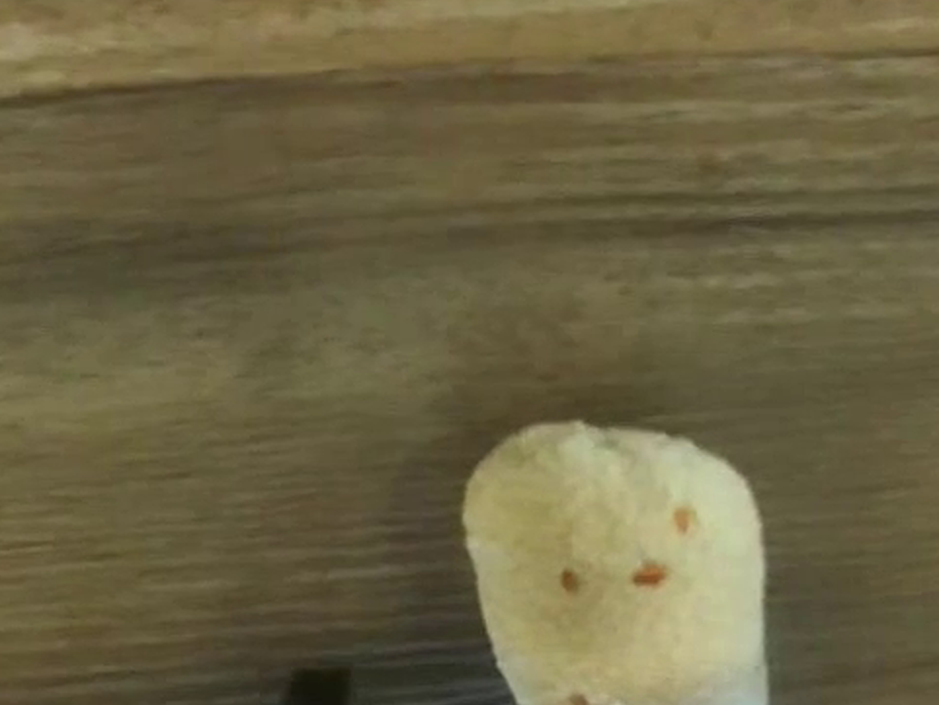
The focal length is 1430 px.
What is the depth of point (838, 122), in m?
0.182
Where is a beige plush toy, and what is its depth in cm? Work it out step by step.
Location: (610, 510)
Edge pixels: (486, 624), (761, 597)
Apparent size = √((761 − 486)² + (624 − 597)²) = 276 px
True size ≈ 3.6 cm
Depth = focal length × true size / apparent size = 1430 × 3.6 / 276 = 18.7 cm
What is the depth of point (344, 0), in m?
0.164
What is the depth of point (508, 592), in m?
0.185
